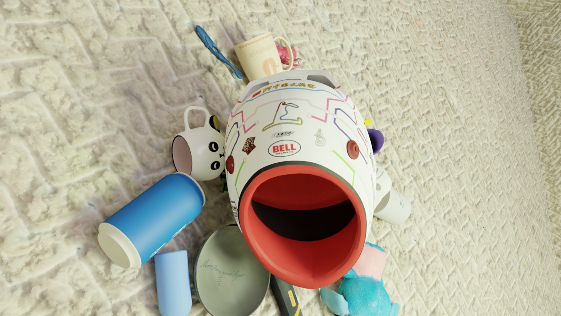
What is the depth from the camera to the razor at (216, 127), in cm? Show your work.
Edge pixels: (213, 115), (225, 192)
True size parallel to the image plane ≈ 14.2 cm
Apparent size = √((225 - 213)² + (192 - 115)²) = 78 px
Focal length ≈ 400 px
Depth = focal length · true size / apparent size = 400 · 14.2 / 78 = 72.8 cm
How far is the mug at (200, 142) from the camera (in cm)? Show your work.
Edge pixels: (198, 106), (198, 181)
True size parallel to the image plane ≈ 12.2 cm
Apparent size = 181 - 106 = 75 px
Depth = focal length · true size / apparent size = 400 · 12.2 / 75 = 65.1 cm
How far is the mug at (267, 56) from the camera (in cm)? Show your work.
Edge pixels: (241, 66), (290, 46)
True size parallel to the image plane ≈ 11.0 cm
Apparent size = √((290 - 241)² + (66 - 46)²) = 53 px
Depth = focal length · true size / apparent size = 400 · 11.0 / 53 = 83.0 cm
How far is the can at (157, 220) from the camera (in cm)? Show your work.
Edge pixels: (106, 255), (199, 185)
True size parallel to the image plane ≈ 16.8 cm
Apparent size = √((199 - 106)² + (255 - 185)²) = 116 px
Depth = focal length · true size / apparent size = 400 · 16.8 / 116 = 57.9 cm
